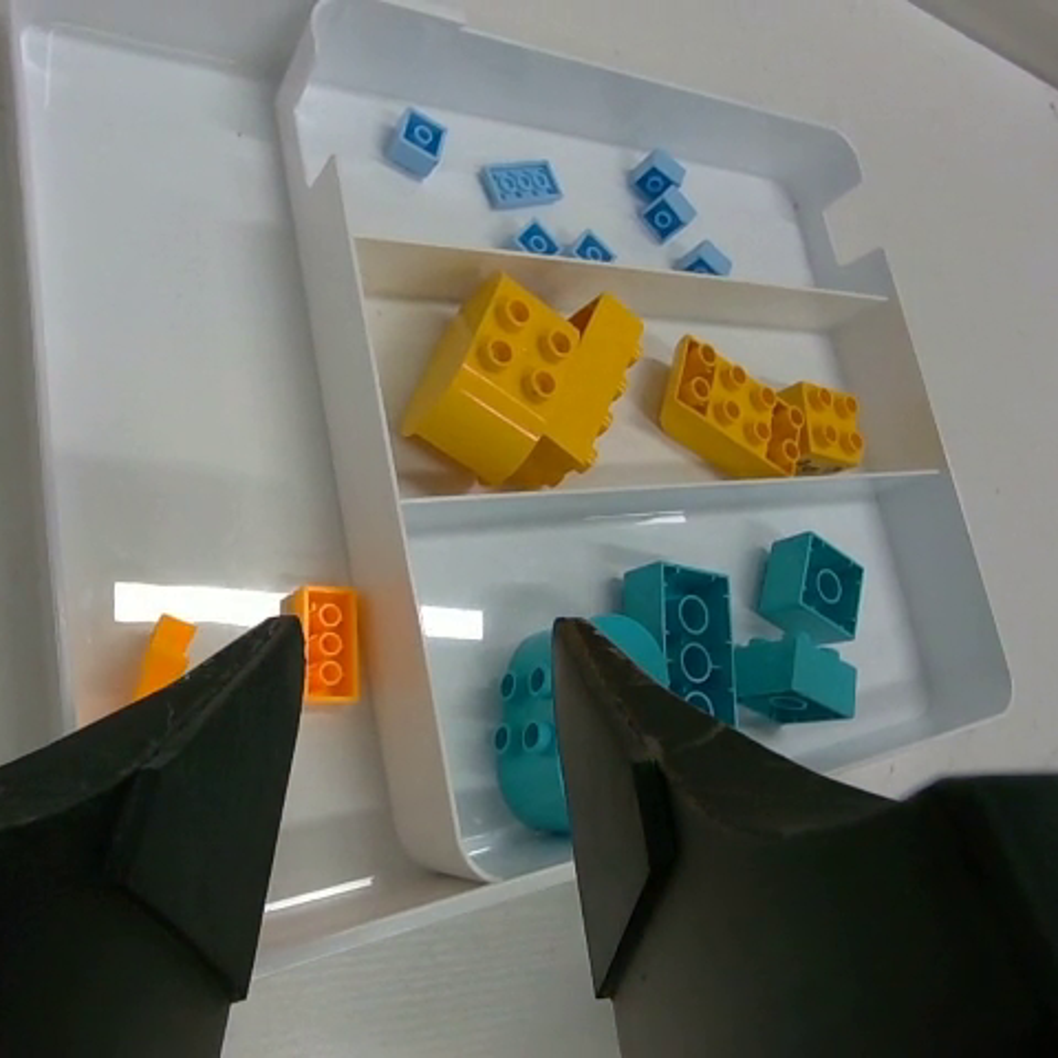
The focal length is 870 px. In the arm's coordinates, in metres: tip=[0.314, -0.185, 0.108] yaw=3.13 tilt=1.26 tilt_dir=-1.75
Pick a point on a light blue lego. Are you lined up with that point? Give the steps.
Light blue lego: at (812, 583)
Where the gripper would land, going straight down: (274, 707)
Gap right in the picture ≈ 0.194 m
Gap up in the picture ≈ 0.055 m
Picture right, in the arm's axes = (cos(yaw), sin(yaw)) = (cos(3.13), sin(3.13)) = (-1.000, 0.012)
Picture up, in the arm's axes = (-sin(yaw), cos(yaw)) = (-0.012, -1.000)
Move = gap right · picture right + gap up · picture up = 0.194 · (-1.000, 0.012) + 0.055 · (-0.012, -1.000) = (-0.195, -0.053) m
Goal = tip + move = (0.314, -0.185) + (-0.195, -0.053) = (0.119, -0.238) m
Distance to move = √((-0.195)² + (-0.053)²) = 0.202 m
Lined up (within 0.02 m)? 0.202 ≥ 0.02, so no
